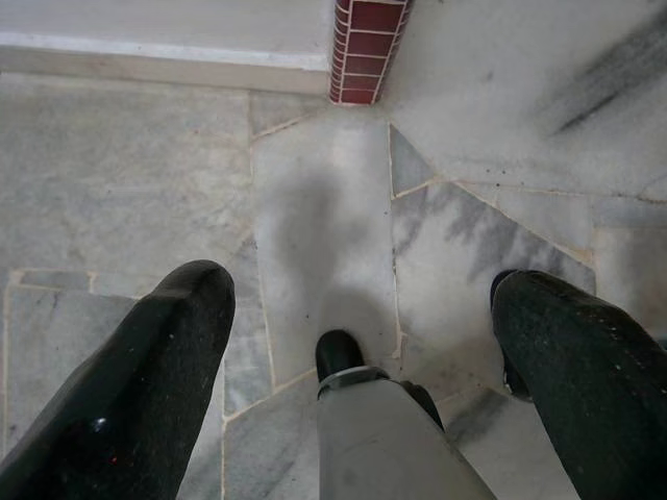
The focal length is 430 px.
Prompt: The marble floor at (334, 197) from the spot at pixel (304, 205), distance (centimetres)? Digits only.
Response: 4.6

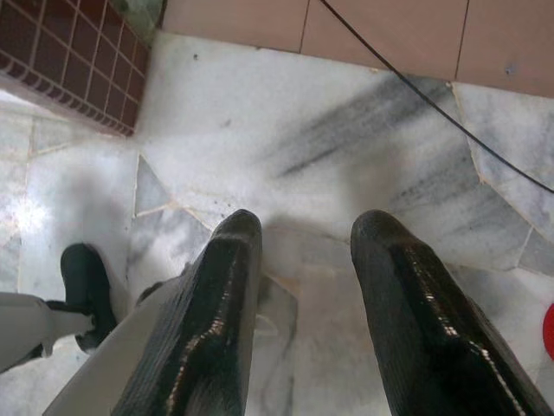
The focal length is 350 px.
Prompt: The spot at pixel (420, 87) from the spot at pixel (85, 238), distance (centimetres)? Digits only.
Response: 68.7

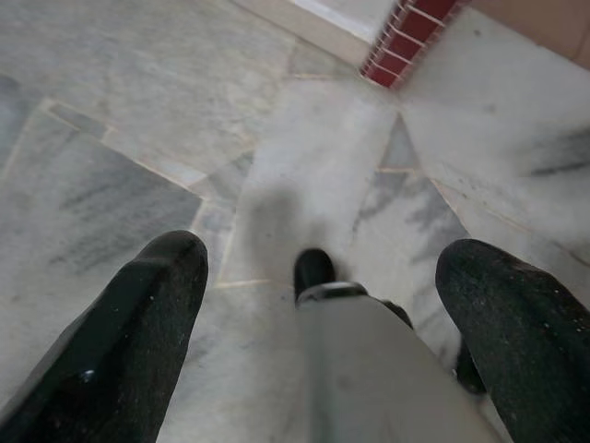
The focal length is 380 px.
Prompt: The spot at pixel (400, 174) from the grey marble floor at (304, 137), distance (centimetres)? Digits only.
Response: 18.3

